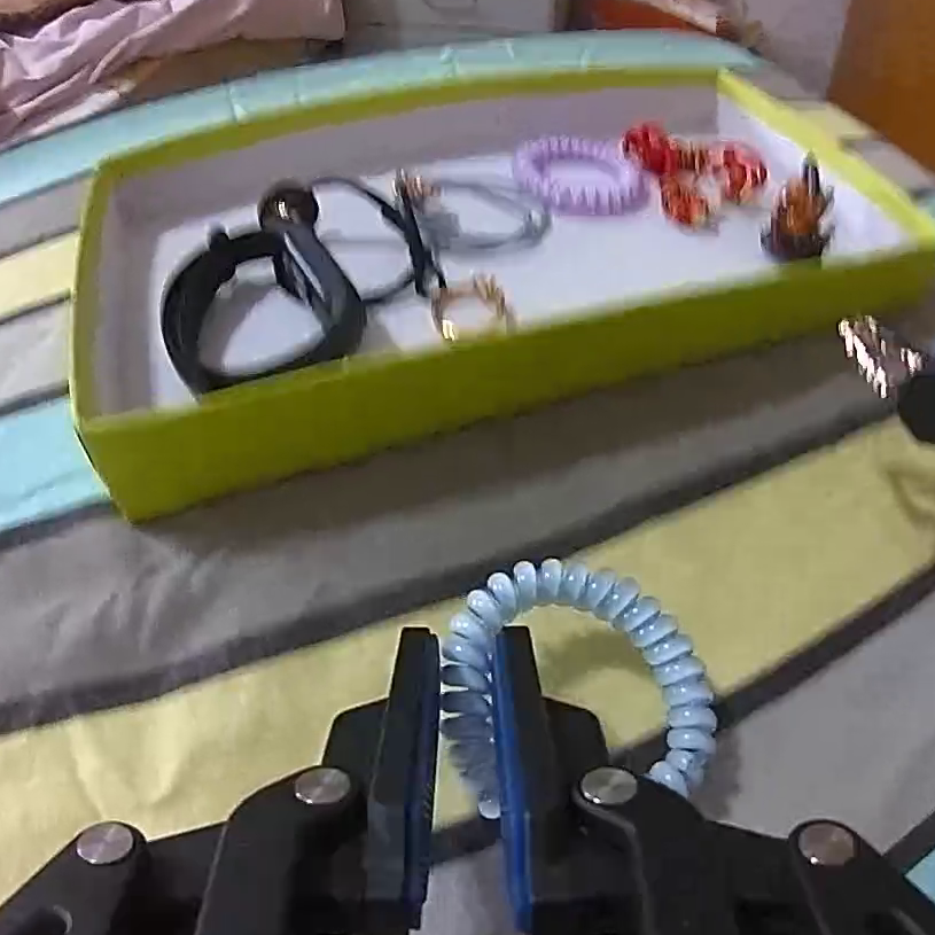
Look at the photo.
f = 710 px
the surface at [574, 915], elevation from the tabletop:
5.5 cm
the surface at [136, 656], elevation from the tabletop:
0.0 cm
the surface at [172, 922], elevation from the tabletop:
5.3 cm
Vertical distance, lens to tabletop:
13.7 cm
